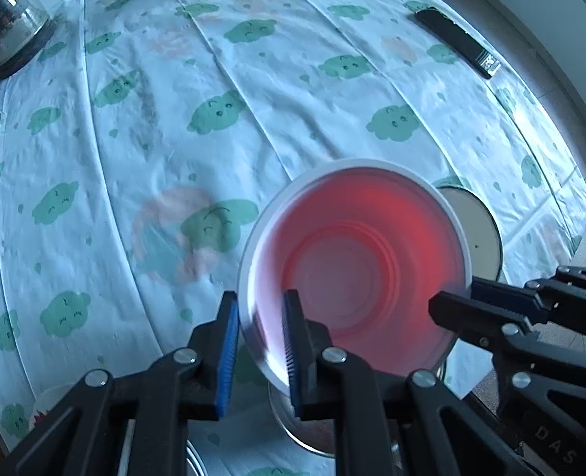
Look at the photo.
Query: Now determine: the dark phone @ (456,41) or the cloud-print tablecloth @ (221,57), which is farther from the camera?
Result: the dark phone
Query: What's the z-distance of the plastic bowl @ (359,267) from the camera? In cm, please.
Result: 17.3cm
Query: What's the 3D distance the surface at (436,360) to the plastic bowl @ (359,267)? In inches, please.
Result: 2.8in
